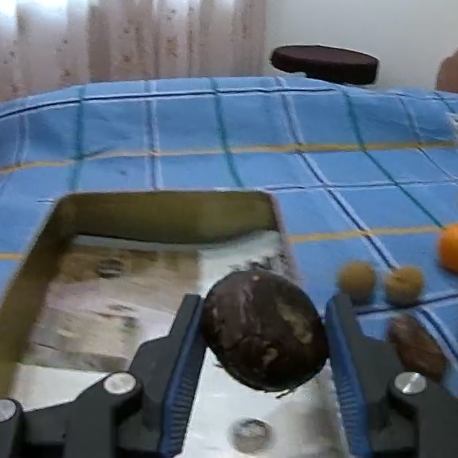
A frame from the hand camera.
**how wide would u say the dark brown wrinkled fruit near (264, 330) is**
Approx. 3.0cm

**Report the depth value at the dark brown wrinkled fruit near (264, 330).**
Approx. 9.9cm

